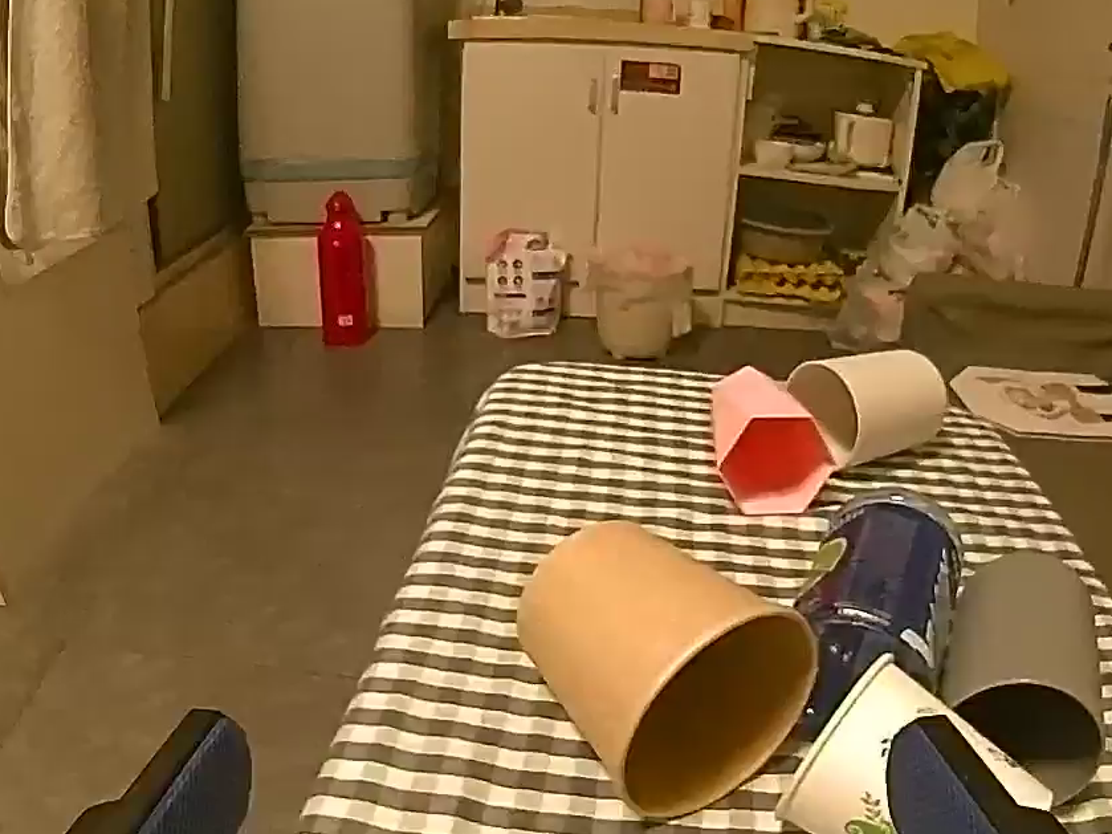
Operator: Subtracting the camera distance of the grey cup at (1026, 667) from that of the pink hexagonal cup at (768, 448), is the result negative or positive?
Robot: Positive.
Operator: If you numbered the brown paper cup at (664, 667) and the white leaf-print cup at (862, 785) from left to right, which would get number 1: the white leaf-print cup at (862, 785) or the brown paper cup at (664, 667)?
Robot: The brown paper cup.
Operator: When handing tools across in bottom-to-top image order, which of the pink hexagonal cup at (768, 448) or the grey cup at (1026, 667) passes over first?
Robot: The grey cup.
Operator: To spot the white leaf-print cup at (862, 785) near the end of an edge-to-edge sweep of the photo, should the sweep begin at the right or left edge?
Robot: Left.
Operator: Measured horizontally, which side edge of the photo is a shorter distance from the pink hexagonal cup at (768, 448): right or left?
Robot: Right.
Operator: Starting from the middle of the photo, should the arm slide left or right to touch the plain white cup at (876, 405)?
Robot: Right.
